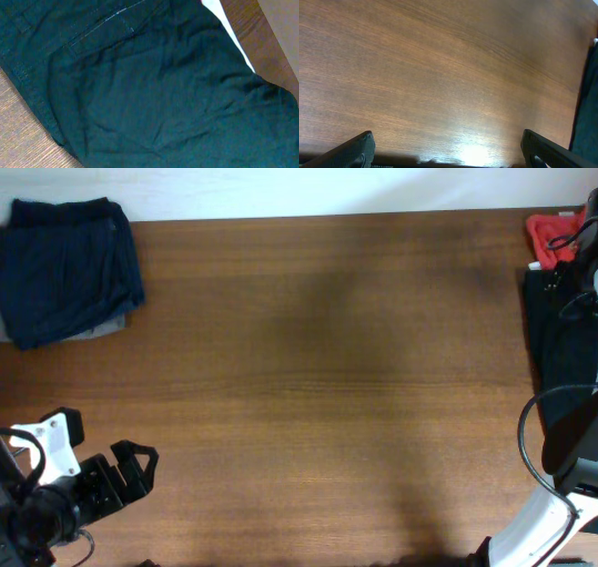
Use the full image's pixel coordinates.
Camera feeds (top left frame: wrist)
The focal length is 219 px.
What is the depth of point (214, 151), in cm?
31.0
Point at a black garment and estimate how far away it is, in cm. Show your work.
Position in the image: (151, 109)
Edges: (73, 155), (223, 27)
Size in the image = sqrt((223 - 73)**2 + (155 - 27)**2) = 197 px
Actual size ~ 25.1 cm
Depth = focal length * actual size / size in the image = 219 * 25.1 / 197 = 27.9 cm
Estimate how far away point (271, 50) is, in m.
0.36
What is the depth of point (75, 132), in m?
0.25
